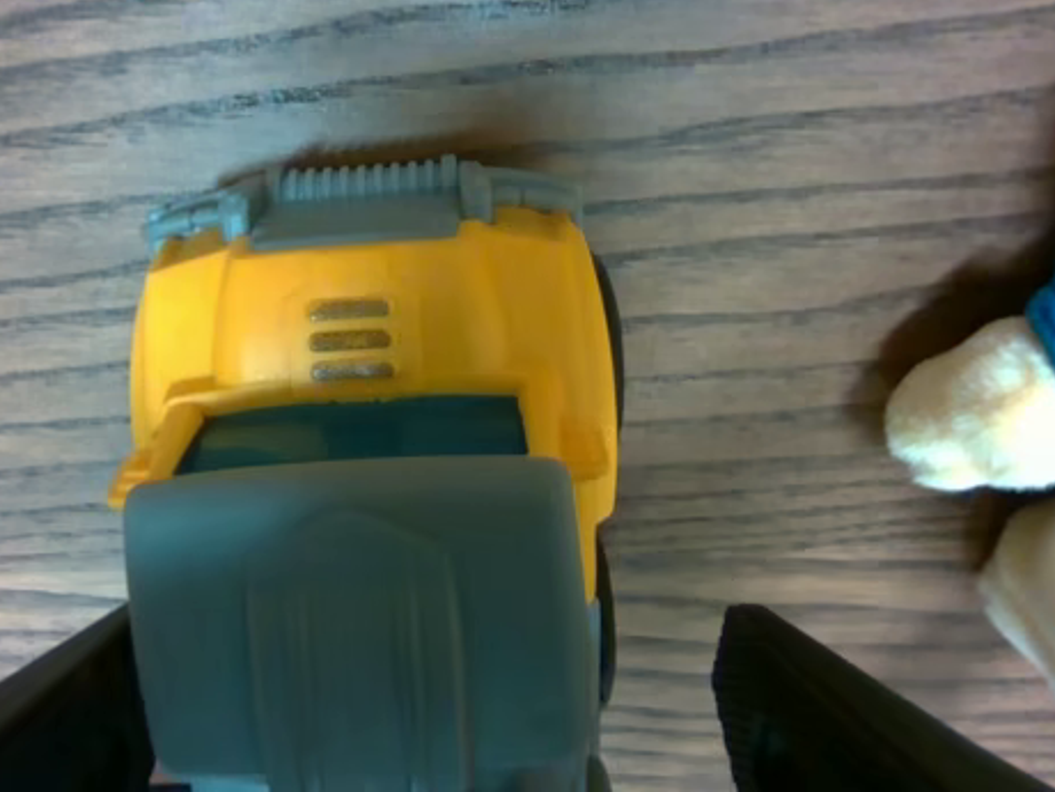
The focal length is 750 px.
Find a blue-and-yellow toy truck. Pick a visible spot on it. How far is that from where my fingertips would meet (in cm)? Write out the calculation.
Where the fingertips would meet: at (430, 649), depth ~ 9.5 cm
Blue-and-yellow toy truck: at (363, 490), depth ~ 6.0 cm
Forward = object depth - fingertip depth = 6.0 - 9.5 = -3.5 cm
Right of the fingertips ~ -0.5 cm
Down from the fingertips ~ -2.6 cm
Total distance = sqrt(forward**2 + right**2 + down**2) = sqrt((-3.5)**2 + (-0.5)**2 + (-2.6)**2) = 4.4 cm
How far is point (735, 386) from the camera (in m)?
0.126
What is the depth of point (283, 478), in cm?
6.1
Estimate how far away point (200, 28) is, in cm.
10.6
